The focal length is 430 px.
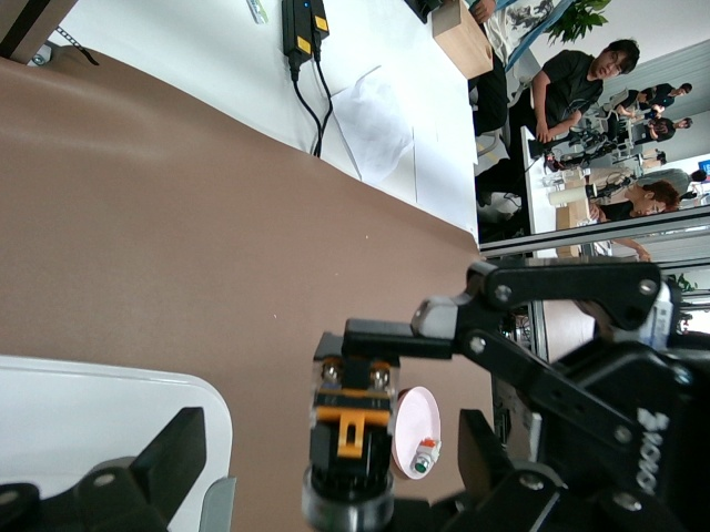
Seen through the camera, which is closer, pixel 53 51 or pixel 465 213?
pixel 53 51

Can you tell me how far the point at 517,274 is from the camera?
0.554 feet

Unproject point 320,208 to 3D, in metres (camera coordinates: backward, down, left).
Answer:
(-0.758, -0.109, 0.068)

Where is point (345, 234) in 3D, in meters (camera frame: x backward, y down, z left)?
(-0.807, -0.068, 0.024)

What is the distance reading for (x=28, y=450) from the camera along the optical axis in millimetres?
273

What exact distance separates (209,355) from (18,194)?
0.873ft

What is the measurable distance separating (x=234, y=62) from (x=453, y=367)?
32.50 inches

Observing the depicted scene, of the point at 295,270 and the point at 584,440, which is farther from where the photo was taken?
the point at 295,270

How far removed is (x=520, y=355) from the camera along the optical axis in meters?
0.167

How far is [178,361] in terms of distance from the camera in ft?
1.690

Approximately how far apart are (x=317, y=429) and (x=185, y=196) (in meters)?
0.478

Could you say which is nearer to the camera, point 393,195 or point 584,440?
point 584,440

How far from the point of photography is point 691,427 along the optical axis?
16.0 centimetres

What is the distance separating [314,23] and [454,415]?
2.985 ft

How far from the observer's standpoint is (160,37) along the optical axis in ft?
1.846

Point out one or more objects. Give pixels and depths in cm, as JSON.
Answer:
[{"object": "switch", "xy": [350, 427], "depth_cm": 14.9}]

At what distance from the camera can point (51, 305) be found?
420 mm

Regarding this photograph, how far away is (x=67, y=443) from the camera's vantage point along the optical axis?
29.0 cm
